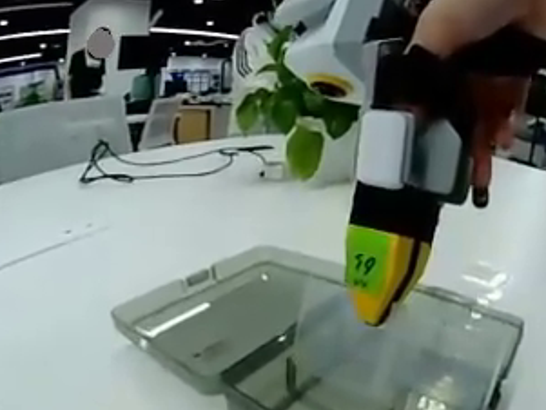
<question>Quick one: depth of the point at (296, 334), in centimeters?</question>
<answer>21.0 centimeters.</answer>
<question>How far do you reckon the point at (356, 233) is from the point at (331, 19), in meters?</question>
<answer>0.111 meters.</answer>
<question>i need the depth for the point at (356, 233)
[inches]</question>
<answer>6.5 inches.</answer>
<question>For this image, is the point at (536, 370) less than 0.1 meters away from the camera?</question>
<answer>No.</answer>
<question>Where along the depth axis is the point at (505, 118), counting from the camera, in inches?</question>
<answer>6.9 inches.</answer>
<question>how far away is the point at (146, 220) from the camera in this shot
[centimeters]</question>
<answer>52.1 centimeters.</answer>
